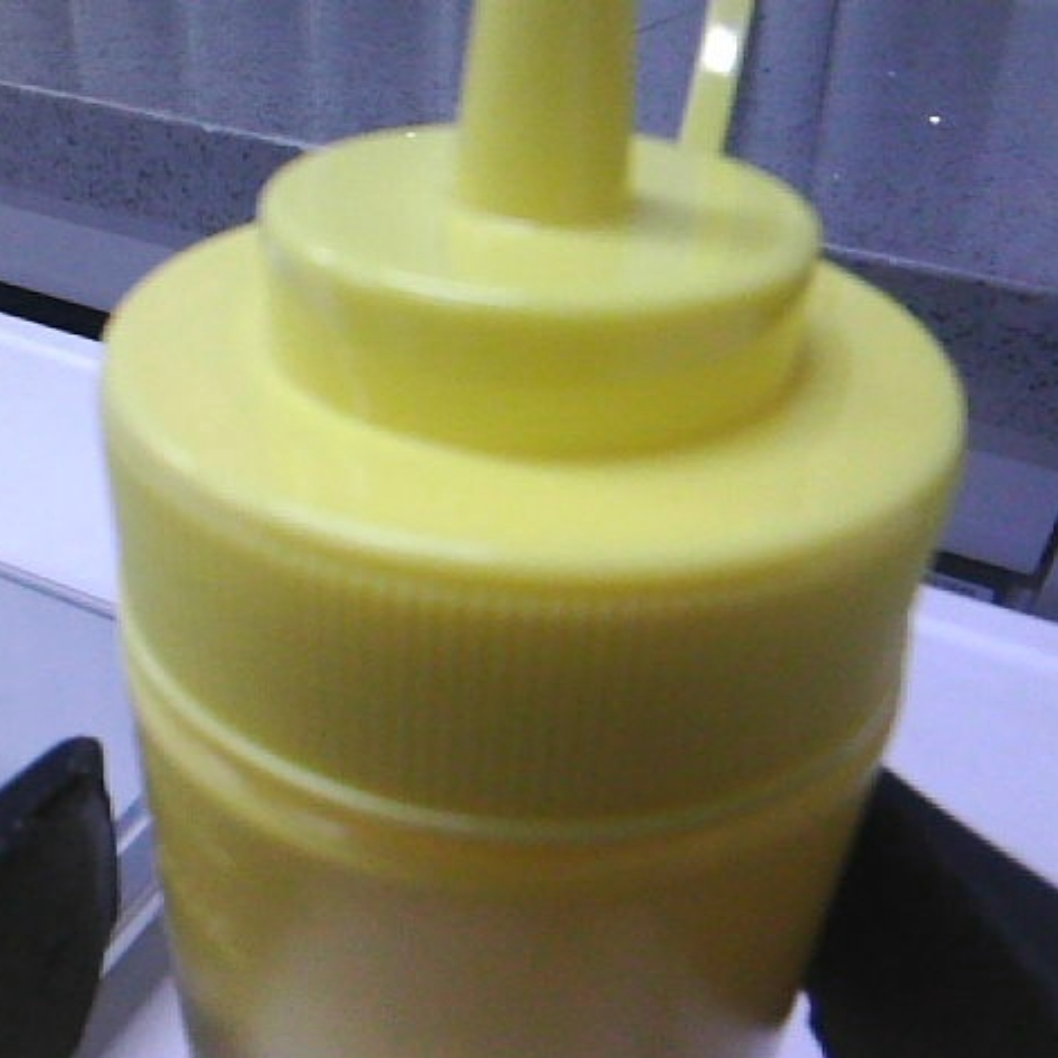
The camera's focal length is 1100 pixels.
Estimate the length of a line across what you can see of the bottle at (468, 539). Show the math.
Physical size: about 6.0 cm
Endpoints: (120, 539), (935, 539)
Size in the image = 935 - 120 = 815 px
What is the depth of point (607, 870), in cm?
6.8
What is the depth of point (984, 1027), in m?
0.075
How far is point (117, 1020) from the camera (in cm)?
20.6
